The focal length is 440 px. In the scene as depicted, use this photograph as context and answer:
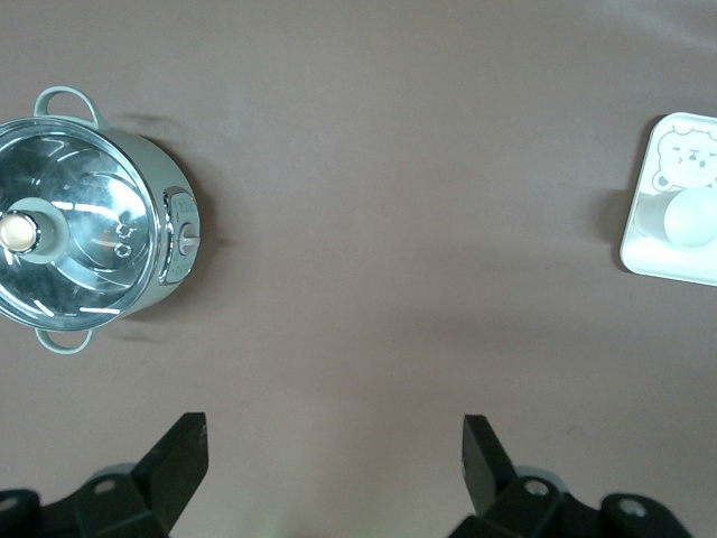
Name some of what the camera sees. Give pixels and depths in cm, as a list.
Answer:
- tray [671, 256]: 60.8 cm

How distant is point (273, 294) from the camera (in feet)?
2.080

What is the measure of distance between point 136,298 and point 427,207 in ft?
1.276

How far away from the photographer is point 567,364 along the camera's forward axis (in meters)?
0.647

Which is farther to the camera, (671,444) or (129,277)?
(671,444)

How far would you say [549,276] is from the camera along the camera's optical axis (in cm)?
62.4

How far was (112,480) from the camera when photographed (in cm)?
11.6

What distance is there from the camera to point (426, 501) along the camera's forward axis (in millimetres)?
690

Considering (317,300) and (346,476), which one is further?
(346,476)

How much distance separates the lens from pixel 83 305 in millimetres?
531

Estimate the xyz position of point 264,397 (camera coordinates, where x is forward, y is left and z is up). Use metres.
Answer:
(0.662, 0.148, -0.189)

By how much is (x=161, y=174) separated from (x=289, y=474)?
0.485 meters

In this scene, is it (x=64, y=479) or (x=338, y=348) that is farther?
(x=64, y=479)

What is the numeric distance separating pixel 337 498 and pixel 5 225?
579 millimetres

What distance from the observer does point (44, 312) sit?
51.4 centimetres

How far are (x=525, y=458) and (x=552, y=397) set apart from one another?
10.9cm

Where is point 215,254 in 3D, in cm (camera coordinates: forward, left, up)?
(62.5, 21.1, 2.7)

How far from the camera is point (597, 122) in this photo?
587 millimetres
